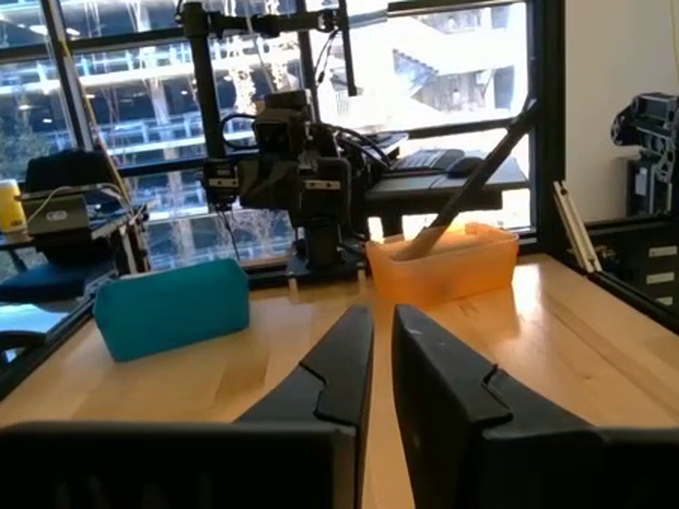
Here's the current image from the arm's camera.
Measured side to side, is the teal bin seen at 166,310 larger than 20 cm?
No
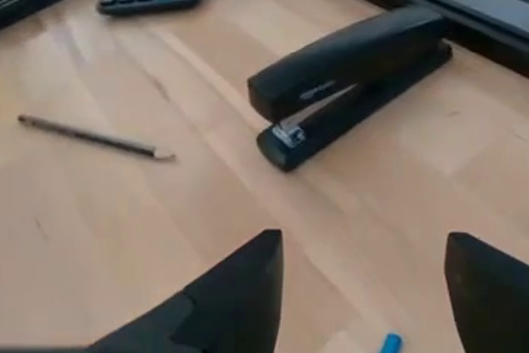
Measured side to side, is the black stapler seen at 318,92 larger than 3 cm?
Yes
